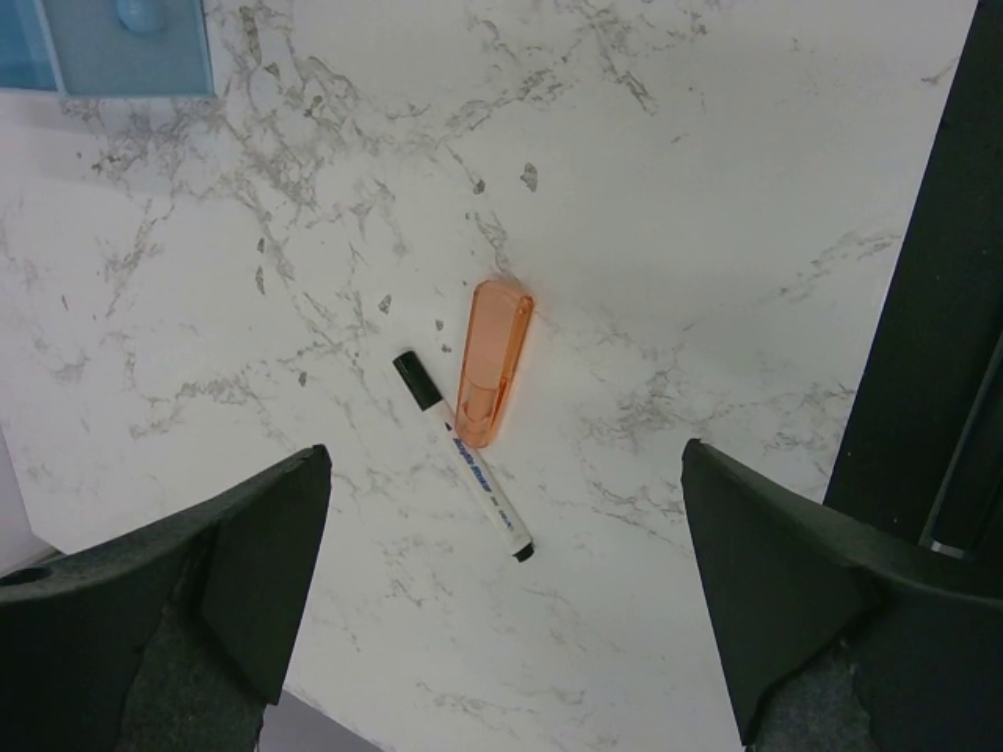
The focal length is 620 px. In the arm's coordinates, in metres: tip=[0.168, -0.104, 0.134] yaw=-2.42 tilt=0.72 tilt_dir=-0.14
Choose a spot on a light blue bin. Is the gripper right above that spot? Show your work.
Light blue bin: pixel (74, 47)
Where the gripper would land: (661, 330)
Offset right in the picture ≈ -0.244 m
Offset up in the picture ≈ 0.115 m
Picture right, in the arm's axes = (cos(yaw), sin(yaw)) = (cos(-2.42), sin(-2.42)) = (-0.751, -0.661)
Picture up, in the arm's axes = (-sin(yaw), cos(yaw)) = (0.661, -0.751)
Move = offset right * picture right + offset up * picture up = -0.244 * (-0.751, -0.661) + 0.115 * (0.661, -0.751) = (0.259, 0.075) m
New position = tip + move = (0.168, -0.104) + (0.259, 0.075) = (0.427, -0.029) m
Length of the move = sqrt(0.259^2 + 0.075^2) = 0.270 m
Lined up (within 0.02 m)? 0.270 >= 0.02, so no
